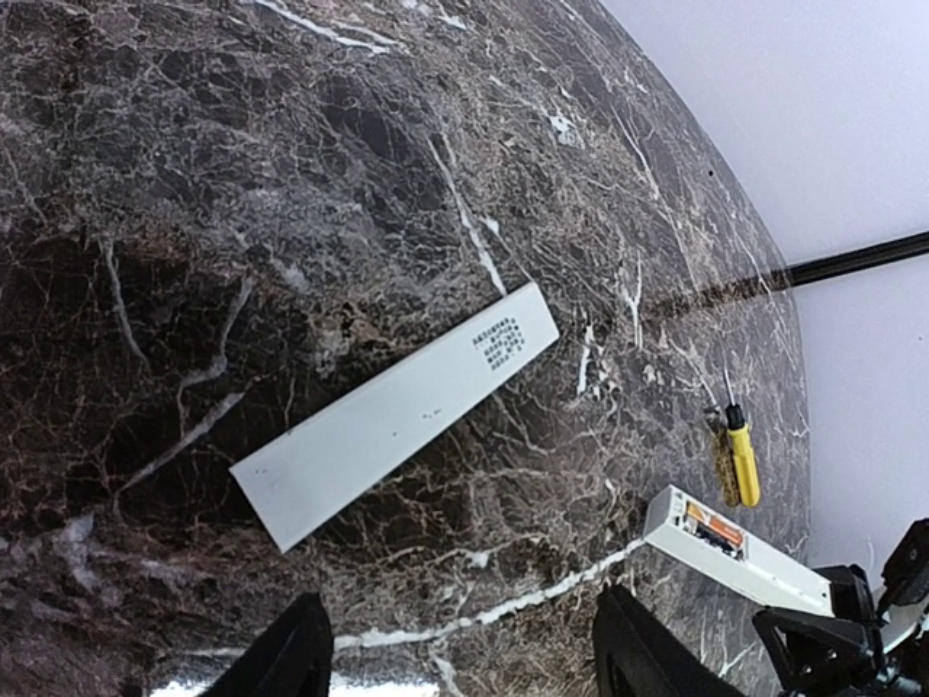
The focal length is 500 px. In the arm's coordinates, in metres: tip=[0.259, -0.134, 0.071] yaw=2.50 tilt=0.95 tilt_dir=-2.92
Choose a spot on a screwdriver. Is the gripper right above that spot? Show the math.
Screwdriver: at (743, 456)
Going straight down, the gripper lands at: (464, 614)
Gap right in the image: about 0.358 m
Gap up in the image: about 0.028 m
Image right, in the arm's axes = (cos(yaw), sin(yaw)) = (cos(2.50), sin(2.50)) = (-0.801, 0.598)
Image up, in the arm's axes = (-sin(yaw), cos(yaw)) = (-0.598, -0.801)
Move = gap right * image right + gap up * image up = 0.358 * (-0.801, 0.598) + 0.028 * (-0.598, -0.801) = (-0.304, 0.192) m
Goal = tip + move = (0.259, -0.134) + (-0.304, 0.192) = (-0.045, 0.058) m
Distance to move = sqrt((-0.304)^2 + 0.192^2) = 0.360 m
Lined up (within 0.02 m)? 0.360 >= 0.02, so no
